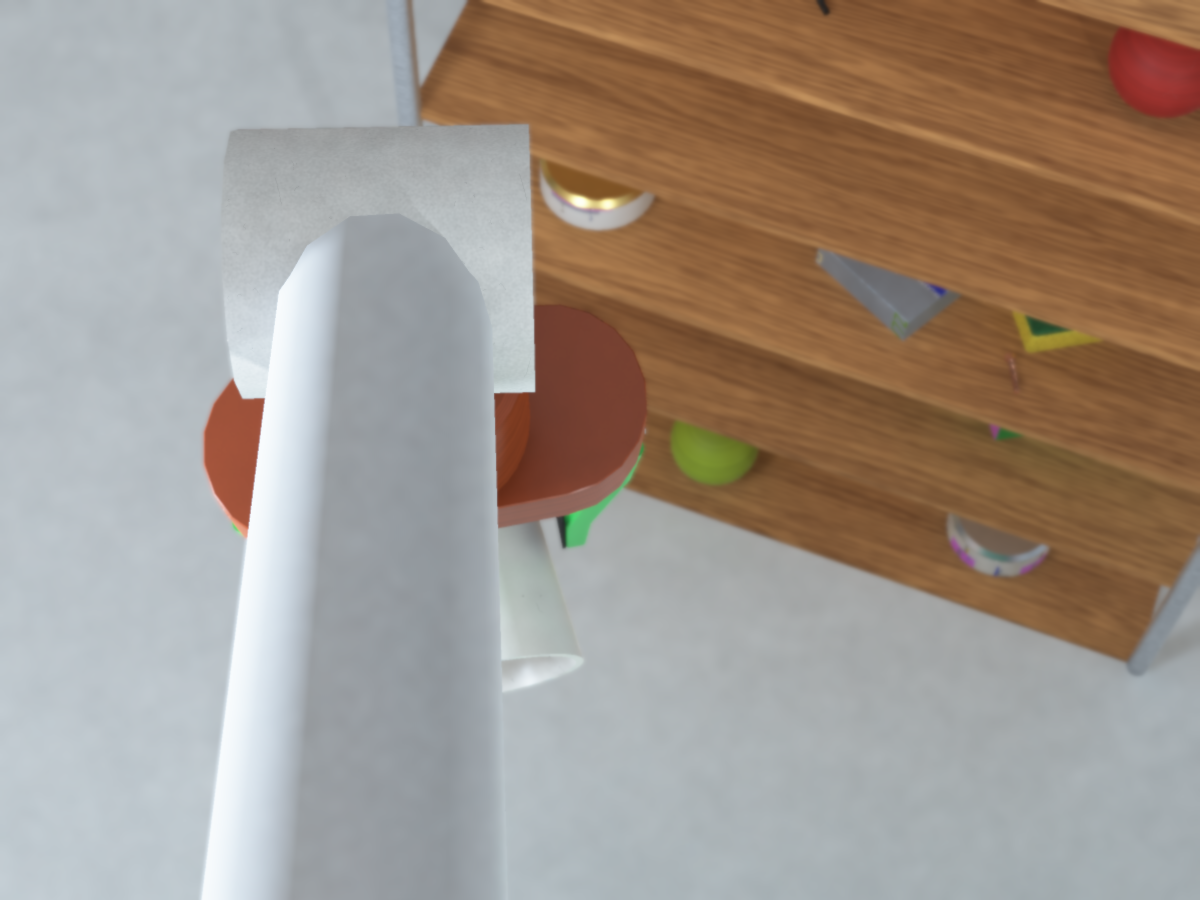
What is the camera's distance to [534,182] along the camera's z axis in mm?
1565

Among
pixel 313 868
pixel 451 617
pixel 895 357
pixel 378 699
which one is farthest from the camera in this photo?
pixel 895 357

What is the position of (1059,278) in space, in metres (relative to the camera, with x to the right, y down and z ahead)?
(0.293, -0.109, 1.366)

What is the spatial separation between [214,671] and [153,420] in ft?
0.778

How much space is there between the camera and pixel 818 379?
165.1cm

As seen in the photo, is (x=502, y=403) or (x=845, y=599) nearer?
(x=502, y=403)

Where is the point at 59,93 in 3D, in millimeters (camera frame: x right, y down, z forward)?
(-494, -326, 1954)

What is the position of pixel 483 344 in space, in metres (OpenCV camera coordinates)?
(-0.024, -0.022, 0.447)

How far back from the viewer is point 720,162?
140.5 centimetres

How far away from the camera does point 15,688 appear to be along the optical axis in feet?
5.491

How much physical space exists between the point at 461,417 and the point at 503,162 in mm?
79

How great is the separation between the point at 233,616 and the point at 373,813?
1418 millimetres

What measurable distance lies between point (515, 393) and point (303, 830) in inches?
10.10

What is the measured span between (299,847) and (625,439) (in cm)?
32.0

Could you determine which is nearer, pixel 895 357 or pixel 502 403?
pixel 502 403

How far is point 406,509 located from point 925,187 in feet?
3.498

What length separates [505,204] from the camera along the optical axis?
462 mm

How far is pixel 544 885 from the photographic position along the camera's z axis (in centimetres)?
160.5

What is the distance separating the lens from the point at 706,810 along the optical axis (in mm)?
1636

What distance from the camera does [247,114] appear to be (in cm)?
194.7

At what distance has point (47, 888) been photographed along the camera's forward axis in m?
1.597

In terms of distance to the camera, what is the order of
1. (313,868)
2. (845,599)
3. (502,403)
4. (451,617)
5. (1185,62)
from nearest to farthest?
(313,868), (451,617), (502,403), (1185,62), (845,599)

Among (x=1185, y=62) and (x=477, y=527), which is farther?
(x=1185, y=62)
